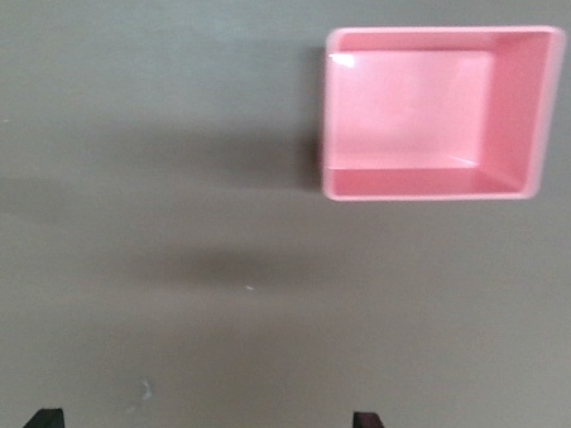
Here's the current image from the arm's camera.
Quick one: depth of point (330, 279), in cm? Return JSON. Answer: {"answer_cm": 42.7}
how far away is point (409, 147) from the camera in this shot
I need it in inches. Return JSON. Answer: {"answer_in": 15.9}
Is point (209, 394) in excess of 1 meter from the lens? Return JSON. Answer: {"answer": false}
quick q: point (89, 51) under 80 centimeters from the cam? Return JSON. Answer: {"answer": true}
